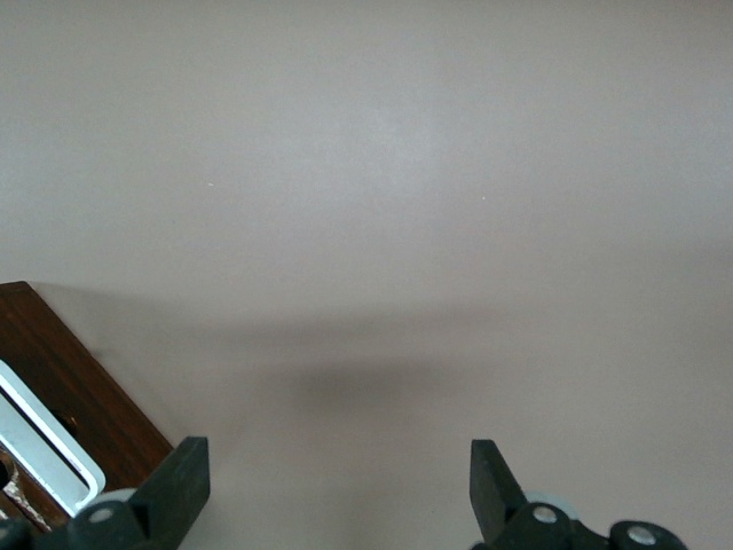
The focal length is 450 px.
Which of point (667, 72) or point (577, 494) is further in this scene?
point (577, 494)

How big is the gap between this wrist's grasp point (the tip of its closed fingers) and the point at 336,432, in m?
0.469

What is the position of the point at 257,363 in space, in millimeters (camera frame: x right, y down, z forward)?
(-150, 109, 589)

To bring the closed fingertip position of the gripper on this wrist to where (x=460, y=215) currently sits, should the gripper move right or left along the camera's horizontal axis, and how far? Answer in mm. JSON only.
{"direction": "right", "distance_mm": 127}

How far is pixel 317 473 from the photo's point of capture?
2.020 feet

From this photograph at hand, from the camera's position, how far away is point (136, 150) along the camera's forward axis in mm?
538

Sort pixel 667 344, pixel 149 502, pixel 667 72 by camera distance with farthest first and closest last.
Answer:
1. pixel 667 344
2. pixel 667 72
3. pixel 149 502

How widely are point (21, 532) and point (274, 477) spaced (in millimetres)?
568

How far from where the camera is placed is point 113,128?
53.3 centimetres

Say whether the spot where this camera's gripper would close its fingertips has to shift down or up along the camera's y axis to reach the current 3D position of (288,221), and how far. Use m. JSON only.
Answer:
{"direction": "up", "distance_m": 0.127}

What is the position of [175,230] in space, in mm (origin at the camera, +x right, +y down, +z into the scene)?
(-244, -63, 556)

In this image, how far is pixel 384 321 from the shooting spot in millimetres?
581

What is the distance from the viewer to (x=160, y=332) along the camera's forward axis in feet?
1.911

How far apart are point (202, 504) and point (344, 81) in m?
0.495

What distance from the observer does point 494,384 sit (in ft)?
1.956

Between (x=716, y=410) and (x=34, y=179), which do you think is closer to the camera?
(x=34, y=179)

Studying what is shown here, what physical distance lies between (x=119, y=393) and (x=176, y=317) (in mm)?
123

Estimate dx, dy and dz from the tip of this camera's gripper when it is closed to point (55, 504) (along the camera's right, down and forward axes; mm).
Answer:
(-268, 147, 231)

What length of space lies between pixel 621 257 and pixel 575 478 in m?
0.314

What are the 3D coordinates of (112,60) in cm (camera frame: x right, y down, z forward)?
(-30.4, -26.2, 52.2)

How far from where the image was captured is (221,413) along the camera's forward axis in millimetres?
601

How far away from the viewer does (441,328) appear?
1.912 ft

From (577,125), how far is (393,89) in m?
0.230

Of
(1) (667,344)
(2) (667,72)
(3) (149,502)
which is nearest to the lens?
(3) (149,502)

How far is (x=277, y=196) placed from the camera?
0.552 meters

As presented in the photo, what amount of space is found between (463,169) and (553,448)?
402 millimetres

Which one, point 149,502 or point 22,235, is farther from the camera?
point 22,235
